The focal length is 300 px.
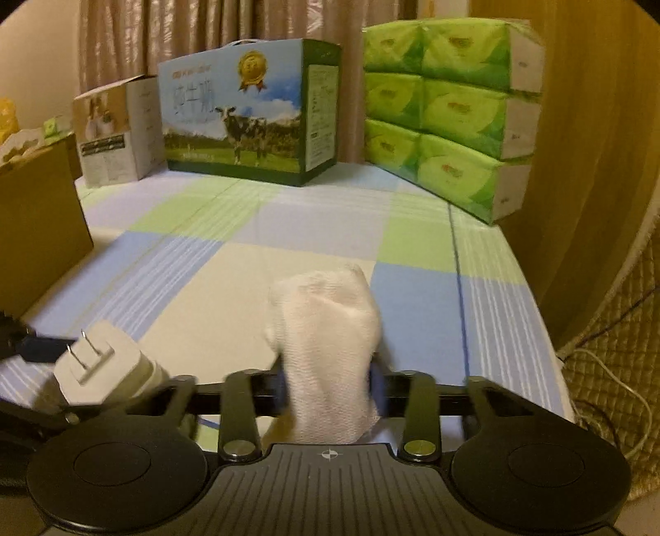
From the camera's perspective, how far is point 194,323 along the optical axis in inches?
8.13

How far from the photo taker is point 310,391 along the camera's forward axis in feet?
0.37

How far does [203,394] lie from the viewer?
0.272 ft

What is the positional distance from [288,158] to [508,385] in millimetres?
356

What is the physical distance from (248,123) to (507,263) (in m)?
0.36

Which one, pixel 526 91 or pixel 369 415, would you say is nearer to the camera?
pixel 369 415

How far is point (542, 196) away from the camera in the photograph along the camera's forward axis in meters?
0.45

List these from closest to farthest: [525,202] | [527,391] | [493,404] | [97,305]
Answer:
[493,404] → [527,391] → [97,305] → [525,202]

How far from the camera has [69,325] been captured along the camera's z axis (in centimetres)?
19.2

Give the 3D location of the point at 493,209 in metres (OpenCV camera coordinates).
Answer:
(0.198, -0.091, 0.326)

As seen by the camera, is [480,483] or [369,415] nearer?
[480,483]

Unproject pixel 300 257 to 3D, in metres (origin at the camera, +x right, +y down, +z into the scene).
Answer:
(-0.025, -0.024, 0.272)

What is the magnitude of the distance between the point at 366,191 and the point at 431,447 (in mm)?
379

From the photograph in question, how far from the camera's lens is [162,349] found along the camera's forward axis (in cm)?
18.7

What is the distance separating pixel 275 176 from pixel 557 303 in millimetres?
672

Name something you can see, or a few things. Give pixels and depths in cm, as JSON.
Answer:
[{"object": "white sock", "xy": [330, 346], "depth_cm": 12.1}, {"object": "small white box", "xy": [120, 128], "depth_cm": 37.5}]

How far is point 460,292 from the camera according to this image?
0.795ft

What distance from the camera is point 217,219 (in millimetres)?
328
